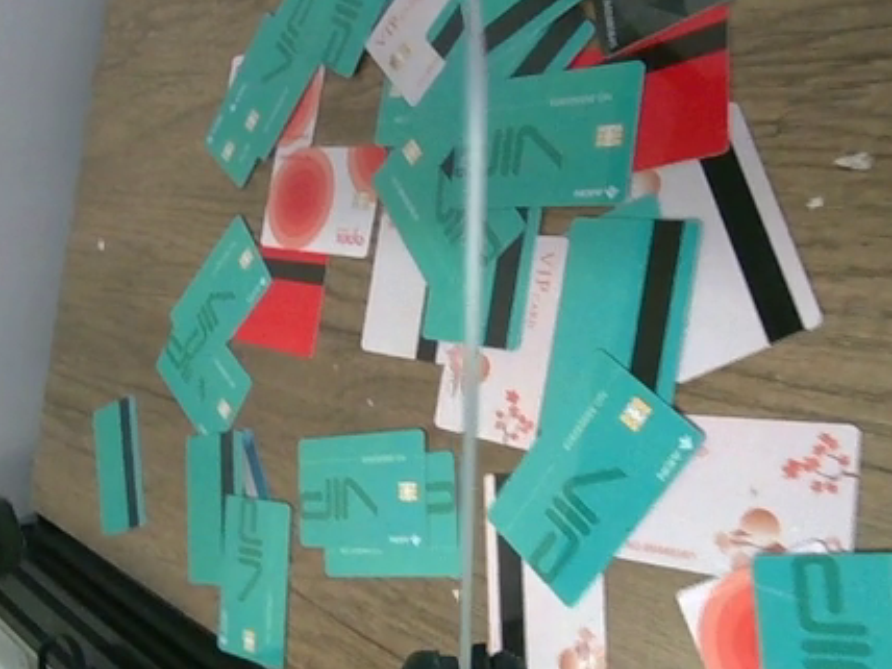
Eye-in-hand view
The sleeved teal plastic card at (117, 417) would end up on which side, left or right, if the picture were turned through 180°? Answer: Right
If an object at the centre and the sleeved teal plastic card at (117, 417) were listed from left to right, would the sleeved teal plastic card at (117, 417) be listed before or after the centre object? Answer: Before
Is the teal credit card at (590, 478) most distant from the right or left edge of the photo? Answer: Left
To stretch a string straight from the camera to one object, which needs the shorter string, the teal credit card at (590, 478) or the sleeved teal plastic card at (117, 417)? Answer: The teal credit card
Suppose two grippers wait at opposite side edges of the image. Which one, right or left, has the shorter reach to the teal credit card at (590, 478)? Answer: Right
